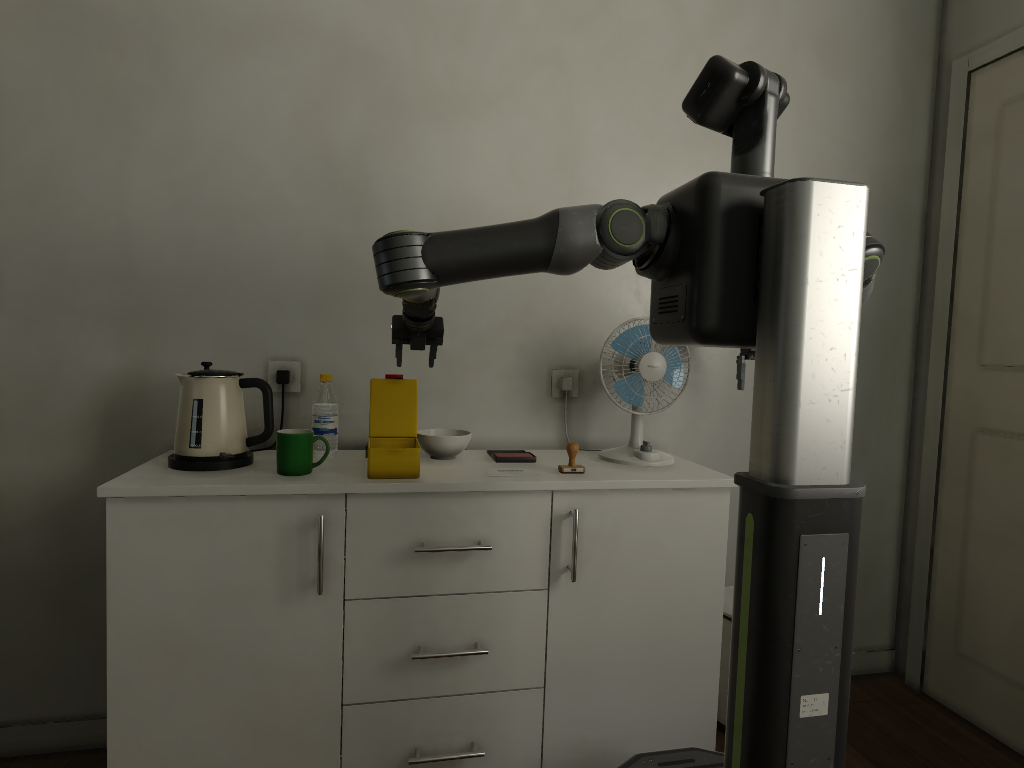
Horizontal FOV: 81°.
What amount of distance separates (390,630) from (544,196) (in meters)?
1.235

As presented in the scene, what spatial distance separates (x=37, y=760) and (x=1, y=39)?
70.97 inches

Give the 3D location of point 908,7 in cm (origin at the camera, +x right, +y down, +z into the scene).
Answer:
(131.5, -124.8, 197.8)

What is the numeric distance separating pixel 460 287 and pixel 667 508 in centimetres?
82.9

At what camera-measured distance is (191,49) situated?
153.4cm

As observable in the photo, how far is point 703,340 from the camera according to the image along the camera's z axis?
3.043 ft

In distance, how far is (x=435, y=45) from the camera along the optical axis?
1.662m

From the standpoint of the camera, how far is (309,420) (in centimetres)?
165.5

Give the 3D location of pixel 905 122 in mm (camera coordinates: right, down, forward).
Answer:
(1322, -878, 2004)

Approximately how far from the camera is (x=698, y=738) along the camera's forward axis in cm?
150.2

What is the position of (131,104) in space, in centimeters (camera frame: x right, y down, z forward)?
(-96.5, -70.9, 151.3)

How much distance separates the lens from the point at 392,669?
132.4 cm

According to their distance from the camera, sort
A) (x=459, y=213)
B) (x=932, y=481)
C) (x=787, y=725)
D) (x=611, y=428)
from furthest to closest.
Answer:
1. (x=932, y=481)
2. (x=611, y=428)
3. (x=459, y=213)
4. (x=787, y=725)

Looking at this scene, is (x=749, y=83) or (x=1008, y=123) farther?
(x=1008, y=123)

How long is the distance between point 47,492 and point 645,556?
152.0cm

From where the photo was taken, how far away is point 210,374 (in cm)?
134.4

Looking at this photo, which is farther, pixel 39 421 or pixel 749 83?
pixel 39 421

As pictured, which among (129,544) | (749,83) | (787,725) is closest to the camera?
(787,725)

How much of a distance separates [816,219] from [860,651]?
1.914m

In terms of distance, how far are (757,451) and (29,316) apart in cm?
170.8

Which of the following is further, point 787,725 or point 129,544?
point 129,544

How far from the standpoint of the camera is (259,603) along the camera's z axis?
1.254 meters

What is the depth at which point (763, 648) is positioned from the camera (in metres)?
0.847
